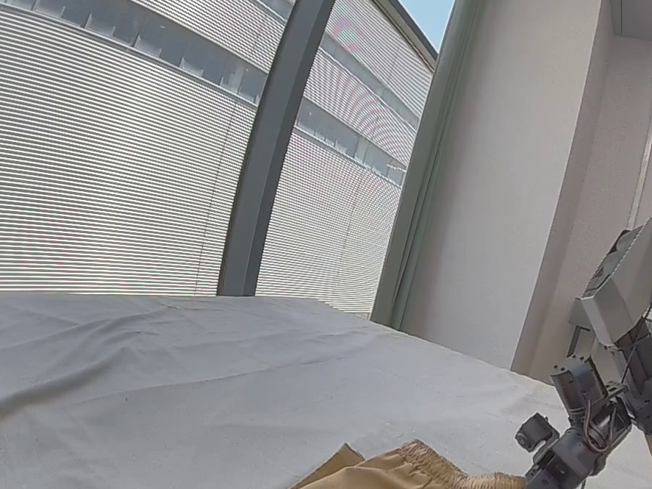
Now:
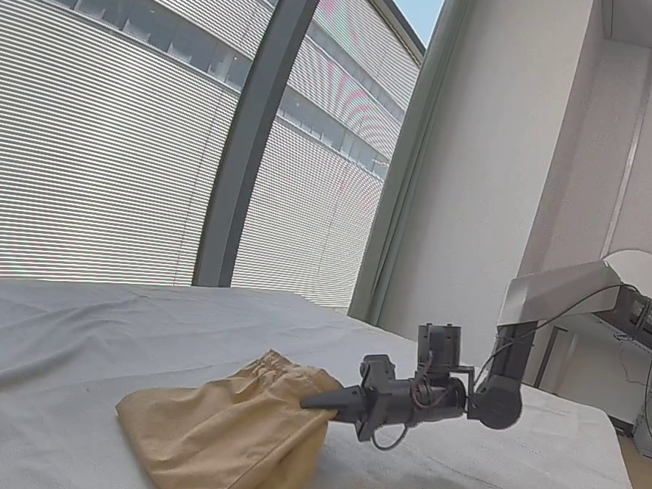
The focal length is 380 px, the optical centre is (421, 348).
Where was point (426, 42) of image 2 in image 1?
[438, 46]
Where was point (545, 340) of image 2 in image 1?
[567, 339]
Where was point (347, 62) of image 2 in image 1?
[358, 69]
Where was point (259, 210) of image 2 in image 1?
[281, 219]
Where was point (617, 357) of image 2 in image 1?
hidden
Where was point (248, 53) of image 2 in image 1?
[260, 65]
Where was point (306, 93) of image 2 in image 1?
[319, 102]
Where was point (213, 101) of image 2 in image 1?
[227, 113]
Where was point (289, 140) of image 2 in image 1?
[306, 150]
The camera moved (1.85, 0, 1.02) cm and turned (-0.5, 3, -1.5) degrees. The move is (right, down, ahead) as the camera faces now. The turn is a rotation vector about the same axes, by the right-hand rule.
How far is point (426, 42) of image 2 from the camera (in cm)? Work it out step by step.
Same point in image 1: (438, 46)
Lens distortion: too large to triangulate
Depth by eye ~ 206.1 cm
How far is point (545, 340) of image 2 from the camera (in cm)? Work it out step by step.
Same point in image 1: (567, 339)
Lens distortion: small
Corrected for the turn = (567, 339) rotated by (0.5, -3, 1.5) degrees = (545, 339)
Parallax in y = 339 - 340 = -1 px, too small to triangulate
Depth by eye ~ 262.5 cm
